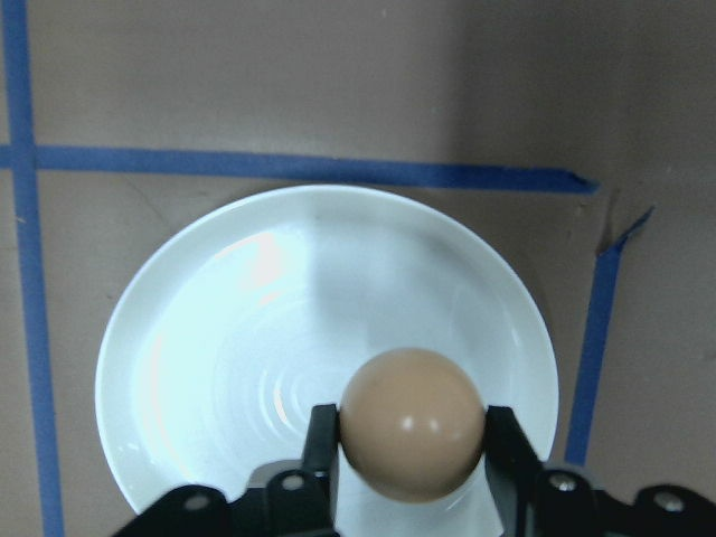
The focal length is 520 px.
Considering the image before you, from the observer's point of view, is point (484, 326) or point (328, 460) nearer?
point (328, 460)

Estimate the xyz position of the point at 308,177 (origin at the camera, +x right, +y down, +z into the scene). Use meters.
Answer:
(-0.022, -0.037, 0.207)

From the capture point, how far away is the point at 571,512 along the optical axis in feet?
0.320

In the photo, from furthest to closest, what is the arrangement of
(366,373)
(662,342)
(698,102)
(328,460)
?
(662,342) > (698,102) > (366,373) > (328,460)

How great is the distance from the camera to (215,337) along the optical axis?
0.704 ft

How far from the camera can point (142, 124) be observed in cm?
20.2

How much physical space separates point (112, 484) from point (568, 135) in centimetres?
24.9

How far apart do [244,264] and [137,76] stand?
0.271 feet

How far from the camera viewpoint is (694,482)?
0.778 ft

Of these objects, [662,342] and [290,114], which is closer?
[290,114]

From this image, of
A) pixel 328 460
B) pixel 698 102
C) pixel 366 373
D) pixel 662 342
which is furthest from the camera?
pixel 662 342

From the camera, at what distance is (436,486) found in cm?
13.4

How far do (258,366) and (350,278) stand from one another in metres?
0.055

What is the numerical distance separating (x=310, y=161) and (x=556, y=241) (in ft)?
0.345

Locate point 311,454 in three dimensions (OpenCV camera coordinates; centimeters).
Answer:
(-1.2, 4.4, 12.3)

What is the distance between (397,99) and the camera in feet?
0.657

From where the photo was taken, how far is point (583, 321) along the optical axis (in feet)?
0.720

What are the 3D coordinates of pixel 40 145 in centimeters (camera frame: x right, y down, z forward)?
(-12.7, -4.9, 20.4)

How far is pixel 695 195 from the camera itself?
208 millimetres

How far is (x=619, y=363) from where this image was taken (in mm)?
224

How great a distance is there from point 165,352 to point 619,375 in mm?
194

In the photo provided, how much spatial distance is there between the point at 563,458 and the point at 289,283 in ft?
0.480

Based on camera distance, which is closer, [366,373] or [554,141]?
[366,373]
